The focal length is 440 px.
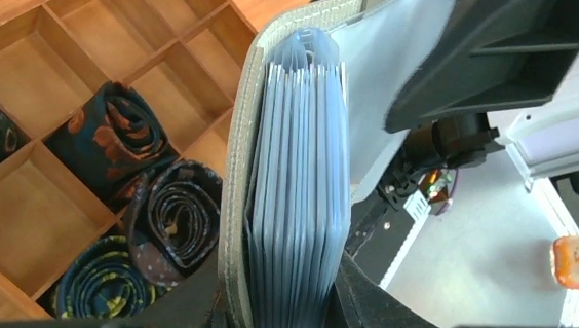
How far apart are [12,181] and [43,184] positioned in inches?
0.87

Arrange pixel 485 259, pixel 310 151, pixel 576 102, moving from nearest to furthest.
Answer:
pixel 310 151, pixel 576 102, pixel 485 259

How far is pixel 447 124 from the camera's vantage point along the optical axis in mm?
580

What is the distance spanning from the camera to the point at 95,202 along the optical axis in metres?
0.35

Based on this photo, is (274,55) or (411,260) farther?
(411,260)

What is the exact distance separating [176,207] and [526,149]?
2.495 ft

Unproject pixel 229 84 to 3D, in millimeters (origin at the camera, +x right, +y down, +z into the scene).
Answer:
(-68, -88, 506)

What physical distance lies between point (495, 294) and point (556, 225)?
30.4cm

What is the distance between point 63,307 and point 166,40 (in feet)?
0.88

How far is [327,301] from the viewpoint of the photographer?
102mm

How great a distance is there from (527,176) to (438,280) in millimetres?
386

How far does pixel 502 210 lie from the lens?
795mm

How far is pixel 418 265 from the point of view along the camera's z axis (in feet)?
2.02

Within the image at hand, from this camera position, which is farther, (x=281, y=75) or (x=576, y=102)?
(x=576, y=102)

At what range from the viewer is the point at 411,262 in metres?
0.61

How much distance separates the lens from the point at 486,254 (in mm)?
725

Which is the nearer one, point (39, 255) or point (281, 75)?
point (281, 75)

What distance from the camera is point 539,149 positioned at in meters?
0.87

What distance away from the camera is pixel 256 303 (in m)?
0.10

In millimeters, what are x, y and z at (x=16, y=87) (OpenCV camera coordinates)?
(-231, -64, 378)

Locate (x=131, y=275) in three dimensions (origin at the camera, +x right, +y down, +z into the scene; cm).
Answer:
(-12.4, 8.7, 34.3)

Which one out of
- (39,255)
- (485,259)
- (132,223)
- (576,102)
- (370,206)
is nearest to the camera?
(132,223)
